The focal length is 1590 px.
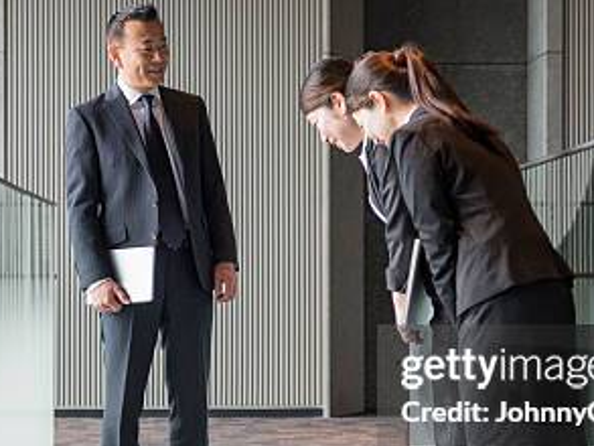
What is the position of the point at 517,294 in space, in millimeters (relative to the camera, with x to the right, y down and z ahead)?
(421, 137, 3048)

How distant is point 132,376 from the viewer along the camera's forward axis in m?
4.19

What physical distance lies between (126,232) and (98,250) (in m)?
0.09

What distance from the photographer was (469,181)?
309 cm

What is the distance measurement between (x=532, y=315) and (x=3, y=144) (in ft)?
19.0

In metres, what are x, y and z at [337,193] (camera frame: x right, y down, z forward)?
(0.22, -0.16, 8.60)

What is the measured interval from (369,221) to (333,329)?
75 centimetres

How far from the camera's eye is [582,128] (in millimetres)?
8501

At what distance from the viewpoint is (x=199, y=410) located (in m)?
4.26

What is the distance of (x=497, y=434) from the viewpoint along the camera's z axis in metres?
3.08

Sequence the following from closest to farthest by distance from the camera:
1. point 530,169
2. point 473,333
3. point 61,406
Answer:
point 473,333 < point 530,169 < point 61,406

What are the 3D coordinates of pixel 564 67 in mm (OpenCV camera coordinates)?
(1422, -824, 8520)

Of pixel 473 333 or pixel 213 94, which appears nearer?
pixel 473 333

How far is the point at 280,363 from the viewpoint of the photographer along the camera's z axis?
849 centimetres

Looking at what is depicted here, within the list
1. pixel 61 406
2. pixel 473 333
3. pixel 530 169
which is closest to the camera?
pixel 473 333

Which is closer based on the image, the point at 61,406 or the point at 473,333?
the point at 473,333

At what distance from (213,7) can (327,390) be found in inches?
83.6

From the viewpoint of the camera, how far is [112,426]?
13.7ft

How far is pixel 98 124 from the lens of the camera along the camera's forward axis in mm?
4245

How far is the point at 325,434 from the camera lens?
7513 mm

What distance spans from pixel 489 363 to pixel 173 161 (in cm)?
144

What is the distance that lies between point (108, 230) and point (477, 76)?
503cm

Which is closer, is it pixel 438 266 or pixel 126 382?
pixel 438 266
